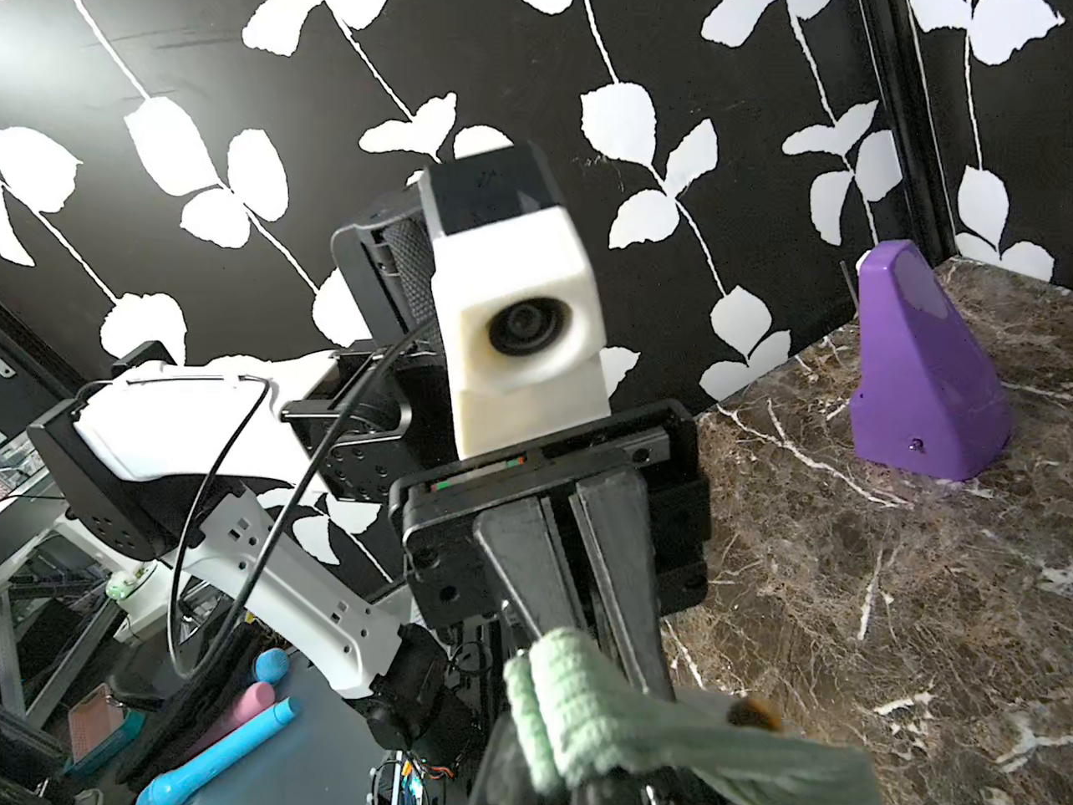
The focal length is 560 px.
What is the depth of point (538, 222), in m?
0.12
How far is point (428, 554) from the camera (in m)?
0.17
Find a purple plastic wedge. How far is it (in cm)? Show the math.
Location: (924, 382)
Opposite edges: (928, 476), (940, 284)
Span in the image = √((940 − 928)² + (476 − 284)²) = 192 px
Physical span ≈ 16.4 cm
Depth = focal length × physical span / span in the image = 560 × 16.4 / 192 = 47.8 cm
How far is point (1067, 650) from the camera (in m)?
0.37
